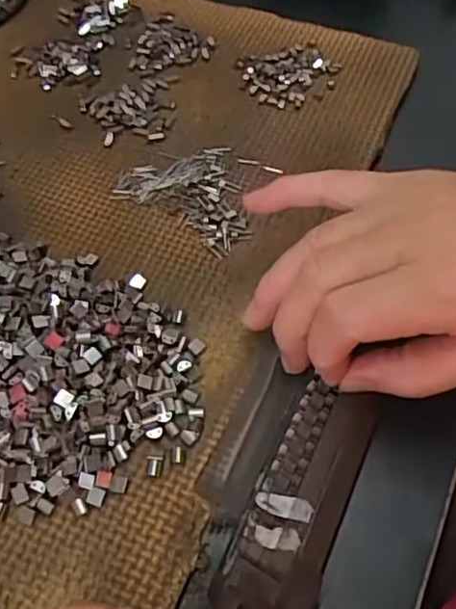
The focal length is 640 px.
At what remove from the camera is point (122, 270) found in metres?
0.316

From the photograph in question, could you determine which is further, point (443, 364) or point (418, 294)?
point (443, 364)

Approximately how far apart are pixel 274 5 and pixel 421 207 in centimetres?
31.8

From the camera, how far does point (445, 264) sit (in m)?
0.222

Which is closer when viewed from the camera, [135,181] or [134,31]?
[135,181]

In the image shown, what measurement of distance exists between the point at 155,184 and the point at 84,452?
0.496ft

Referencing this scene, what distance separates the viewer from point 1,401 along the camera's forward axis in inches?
10.25

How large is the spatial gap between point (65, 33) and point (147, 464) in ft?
0.984

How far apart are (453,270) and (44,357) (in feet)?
0.535

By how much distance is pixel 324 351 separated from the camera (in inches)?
9.54

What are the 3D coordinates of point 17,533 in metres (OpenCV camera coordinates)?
(-0.081, 0.087, 0.247)

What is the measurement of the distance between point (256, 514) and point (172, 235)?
0.481 ft

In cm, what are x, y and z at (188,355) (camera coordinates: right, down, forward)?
(-1.8, 2.2, 28.8)

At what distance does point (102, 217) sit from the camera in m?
0.333

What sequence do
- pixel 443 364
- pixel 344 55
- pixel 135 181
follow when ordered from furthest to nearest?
pixel 344 55 > pixel 135 181 > pixel 443 364

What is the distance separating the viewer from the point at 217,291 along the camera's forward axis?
0.308m

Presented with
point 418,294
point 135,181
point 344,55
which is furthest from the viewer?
point 344,55

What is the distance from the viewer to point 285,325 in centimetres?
25.8

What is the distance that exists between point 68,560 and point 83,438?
0.045 metres

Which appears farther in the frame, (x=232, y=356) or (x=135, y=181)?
(x=135, y=181)

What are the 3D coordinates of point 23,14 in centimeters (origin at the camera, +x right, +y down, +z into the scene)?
(-14.0, -19.8, 42.6)

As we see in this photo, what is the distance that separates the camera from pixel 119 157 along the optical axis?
1.166 ft

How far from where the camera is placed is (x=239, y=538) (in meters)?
0.235
